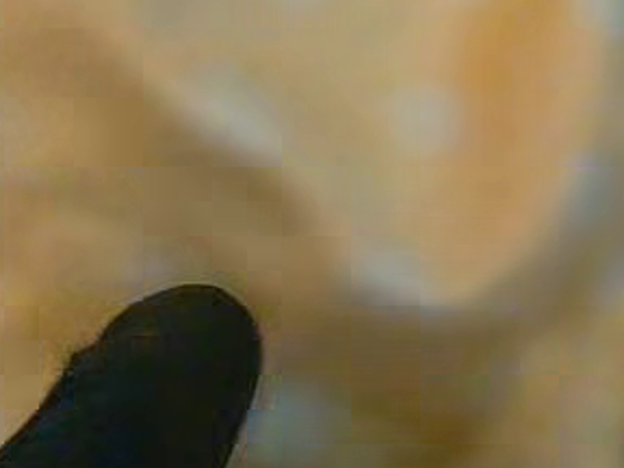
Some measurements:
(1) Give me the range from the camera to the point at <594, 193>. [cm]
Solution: 11 cm.
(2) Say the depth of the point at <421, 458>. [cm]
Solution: 12 cm.
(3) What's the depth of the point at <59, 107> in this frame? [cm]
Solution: 11 cm.
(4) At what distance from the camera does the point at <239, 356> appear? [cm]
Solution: 10 cm.
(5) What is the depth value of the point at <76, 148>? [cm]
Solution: 11 cm.
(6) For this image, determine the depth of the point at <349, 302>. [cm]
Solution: 11 cm.
